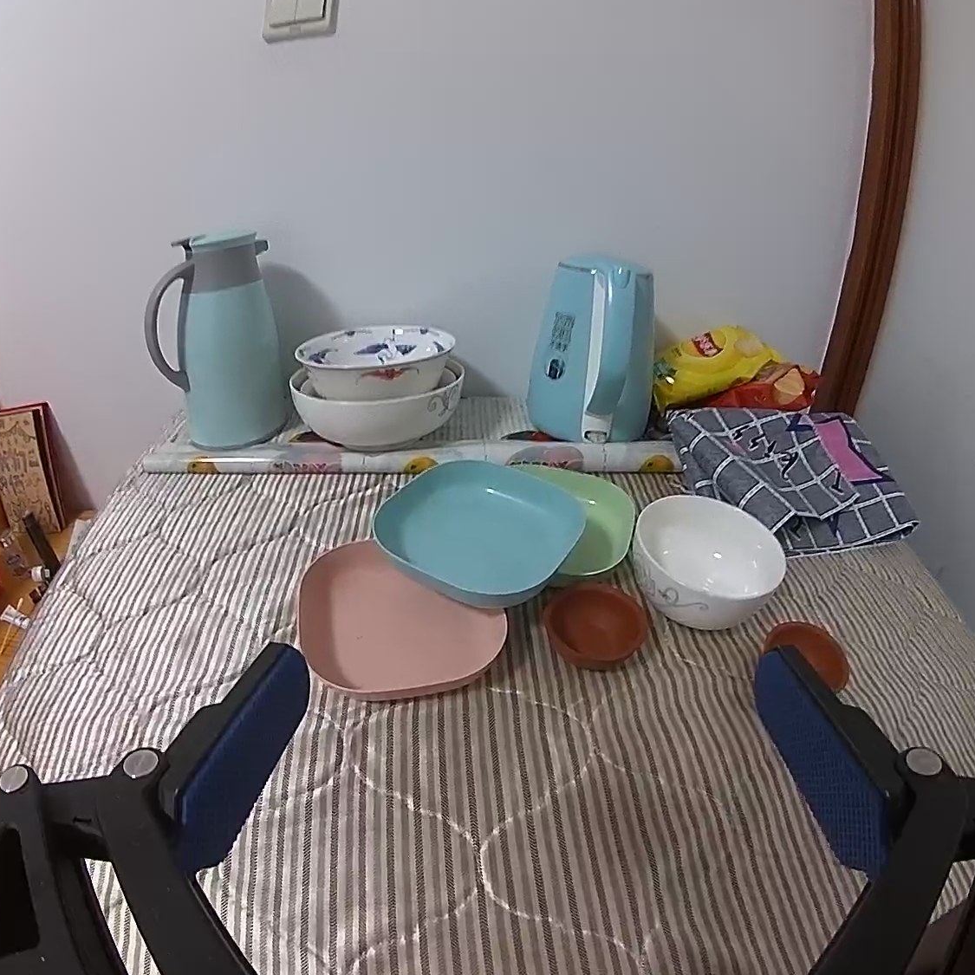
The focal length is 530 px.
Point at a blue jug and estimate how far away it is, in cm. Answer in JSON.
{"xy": [592, 361], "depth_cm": 53.8}
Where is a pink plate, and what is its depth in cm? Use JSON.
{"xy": [380, 635], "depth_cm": 36.0}
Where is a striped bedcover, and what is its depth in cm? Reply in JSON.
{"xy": [549, 839], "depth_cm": 25.4}
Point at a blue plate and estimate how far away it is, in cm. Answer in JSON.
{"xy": [481, 534], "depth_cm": 41.1}
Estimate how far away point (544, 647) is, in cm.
37.1
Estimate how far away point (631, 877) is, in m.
0.235
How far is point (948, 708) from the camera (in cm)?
32.3
